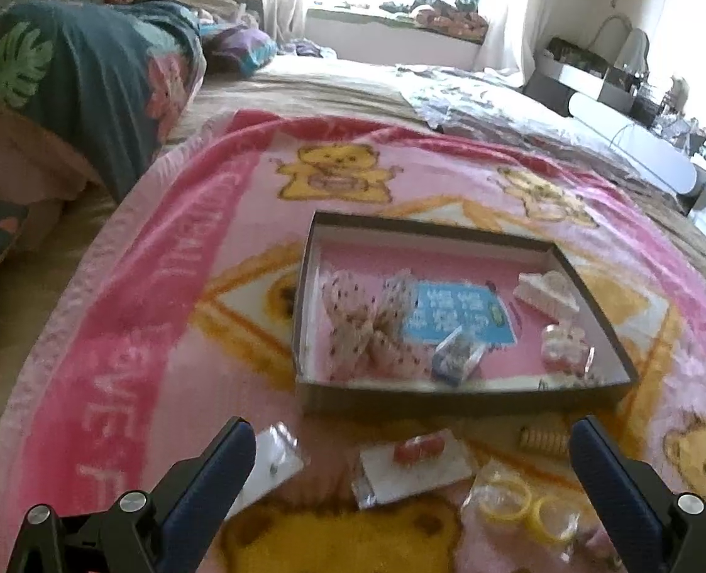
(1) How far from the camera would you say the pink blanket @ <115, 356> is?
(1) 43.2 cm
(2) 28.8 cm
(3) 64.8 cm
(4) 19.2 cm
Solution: (2) 28.8 cm
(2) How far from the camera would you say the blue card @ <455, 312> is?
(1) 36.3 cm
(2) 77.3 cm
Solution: (1) 36.3 cm
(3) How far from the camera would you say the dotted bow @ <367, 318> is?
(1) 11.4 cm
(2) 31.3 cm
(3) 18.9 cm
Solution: (2) 31.3 cm
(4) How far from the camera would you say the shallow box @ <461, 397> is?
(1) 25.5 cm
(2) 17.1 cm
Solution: (1) 25.5 cm
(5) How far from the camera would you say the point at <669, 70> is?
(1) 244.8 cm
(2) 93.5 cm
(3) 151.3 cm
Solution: (3) 151.3 cm
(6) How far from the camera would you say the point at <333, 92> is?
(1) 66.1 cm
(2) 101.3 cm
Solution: (2) 101.3 cm
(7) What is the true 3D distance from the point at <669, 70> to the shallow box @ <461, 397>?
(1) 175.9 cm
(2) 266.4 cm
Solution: (2) 266.4 cm
